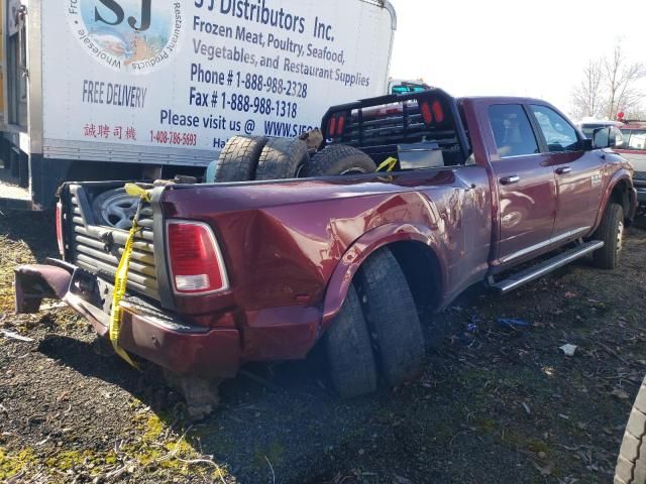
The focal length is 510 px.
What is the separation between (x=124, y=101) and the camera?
5156 mm

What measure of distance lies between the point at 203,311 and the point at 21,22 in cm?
469

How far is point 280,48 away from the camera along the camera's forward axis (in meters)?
6.07

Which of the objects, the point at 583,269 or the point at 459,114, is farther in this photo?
the point at 583,269

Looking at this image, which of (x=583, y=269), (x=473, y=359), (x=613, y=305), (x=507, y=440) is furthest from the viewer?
(x=583, y=269)

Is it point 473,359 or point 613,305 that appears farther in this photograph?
point 613,305

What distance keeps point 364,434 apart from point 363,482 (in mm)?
345

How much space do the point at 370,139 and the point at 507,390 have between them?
100 inches

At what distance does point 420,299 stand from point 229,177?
1.55m

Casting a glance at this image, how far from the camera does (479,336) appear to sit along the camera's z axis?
390cm

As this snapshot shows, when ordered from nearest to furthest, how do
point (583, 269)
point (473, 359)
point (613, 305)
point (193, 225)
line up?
point (193, 225) < point (473, 359) < point (613, 305) < point (583, 269)

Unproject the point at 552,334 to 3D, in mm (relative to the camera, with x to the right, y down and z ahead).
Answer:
(1796, 722, 3980)

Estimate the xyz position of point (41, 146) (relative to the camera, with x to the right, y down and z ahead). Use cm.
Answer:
(-264, -90, 478)

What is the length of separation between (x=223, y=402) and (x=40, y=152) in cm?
335

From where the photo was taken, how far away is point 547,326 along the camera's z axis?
4129mm

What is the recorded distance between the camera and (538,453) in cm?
255

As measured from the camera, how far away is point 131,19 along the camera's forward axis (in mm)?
5035

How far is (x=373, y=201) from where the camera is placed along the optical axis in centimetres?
278

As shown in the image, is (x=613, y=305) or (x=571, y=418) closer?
(x=571, y=418)

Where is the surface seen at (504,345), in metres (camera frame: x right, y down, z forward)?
(1.34, 0.76, 3.76)

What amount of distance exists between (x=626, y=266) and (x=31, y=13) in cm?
679

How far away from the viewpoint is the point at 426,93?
13.1ft

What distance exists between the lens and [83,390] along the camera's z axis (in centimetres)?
294
